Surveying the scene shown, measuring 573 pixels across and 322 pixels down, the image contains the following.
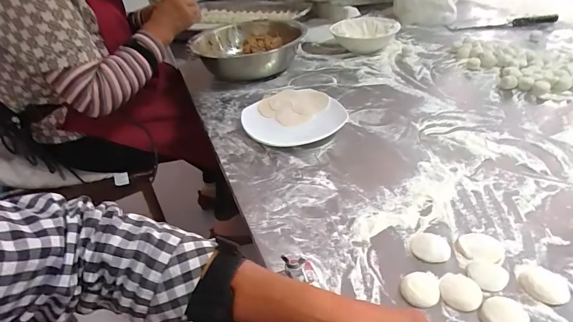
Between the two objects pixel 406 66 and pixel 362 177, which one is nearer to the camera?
pixel 362 177

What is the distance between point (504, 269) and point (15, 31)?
0.809m

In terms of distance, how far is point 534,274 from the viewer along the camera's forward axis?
0.368 metres

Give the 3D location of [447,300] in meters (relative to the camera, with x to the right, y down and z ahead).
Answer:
(0.162, 0.140, 0.358)

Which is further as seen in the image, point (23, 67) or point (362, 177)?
point (23, 67)

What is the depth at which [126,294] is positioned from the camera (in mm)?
274

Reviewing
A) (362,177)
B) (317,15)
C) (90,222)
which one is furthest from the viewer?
(317,15)

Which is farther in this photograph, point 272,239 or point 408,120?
point 408,120

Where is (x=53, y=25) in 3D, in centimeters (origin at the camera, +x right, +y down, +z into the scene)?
(-40.1, -23.3, 61.3)

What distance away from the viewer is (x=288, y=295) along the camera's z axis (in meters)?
0.261

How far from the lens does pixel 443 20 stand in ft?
3.426

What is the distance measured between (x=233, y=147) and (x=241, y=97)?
0.199 m

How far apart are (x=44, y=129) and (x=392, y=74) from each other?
30.58 inches

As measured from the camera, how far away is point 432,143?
1.895 ft

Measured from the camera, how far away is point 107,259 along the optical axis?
268 mm

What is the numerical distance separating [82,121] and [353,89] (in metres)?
0.592

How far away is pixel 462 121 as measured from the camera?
0.621 m

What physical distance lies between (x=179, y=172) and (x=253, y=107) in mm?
672

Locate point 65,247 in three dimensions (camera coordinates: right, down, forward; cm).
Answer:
(-16.0, 6.3, 25.7)

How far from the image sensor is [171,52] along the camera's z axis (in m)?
1.025

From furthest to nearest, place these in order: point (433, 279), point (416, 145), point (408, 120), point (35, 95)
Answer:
point (35, 95) → point (408, 120) → point (416, 145) → point (433, 279)

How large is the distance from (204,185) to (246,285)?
1.056 m

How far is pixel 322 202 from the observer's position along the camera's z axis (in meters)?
0.490
